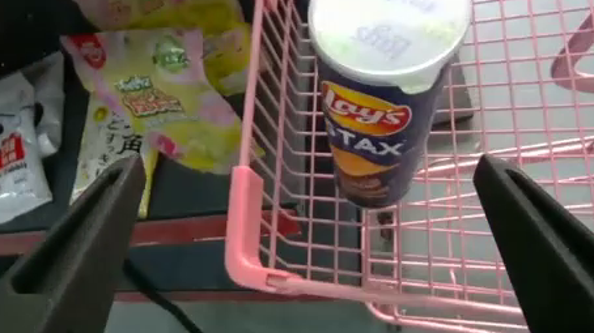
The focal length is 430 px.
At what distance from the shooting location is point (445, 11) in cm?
18.5

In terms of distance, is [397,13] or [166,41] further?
[166,41]

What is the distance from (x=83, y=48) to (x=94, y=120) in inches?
7.69

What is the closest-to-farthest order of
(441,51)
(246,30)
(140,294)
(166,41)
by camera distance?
(441,51) < (166,41) < (246,30) < (140,294)

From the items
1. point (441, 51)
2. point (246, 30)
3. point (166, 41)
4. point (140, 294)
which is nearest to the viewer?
point (441, 51)

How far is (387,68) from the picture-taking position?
182 millimetres

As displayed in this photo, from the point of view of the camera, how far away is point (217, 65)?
0.50 meters

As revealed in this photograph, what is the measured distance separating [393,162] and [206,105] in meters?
0.22

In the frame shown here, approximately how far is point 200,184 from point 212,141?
8.9cm

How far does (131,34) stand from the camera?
0.40m

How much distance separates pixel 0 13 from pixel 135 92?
348mm

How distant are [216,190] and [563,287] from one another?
1.567 feet

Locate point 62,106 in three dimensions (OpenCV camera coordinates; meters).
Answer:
(-0.381, -0.097, 0.672)

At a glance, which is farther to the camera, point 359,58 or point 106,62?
point 106,62

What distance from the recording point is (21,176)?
609 millimetres

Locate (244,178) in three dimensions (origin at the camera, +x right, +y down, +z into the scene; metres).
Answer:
(-0.035, 0.008, 0.275)

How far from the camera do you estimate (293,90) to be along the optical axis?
39.9cm

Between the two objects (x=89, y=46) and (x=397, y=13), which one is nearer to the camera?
(x=397, y=13)

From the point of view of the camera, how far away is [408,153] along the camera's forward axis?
26.7cm

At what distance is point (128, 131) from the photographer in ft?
1.92

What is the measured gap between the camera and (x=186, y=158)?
51.8 cm

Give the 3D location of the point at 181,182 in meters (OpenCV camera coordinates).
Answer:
(-0.154, 0.021, 0.556)

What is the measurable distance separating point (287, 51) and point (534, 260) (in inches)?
12.49
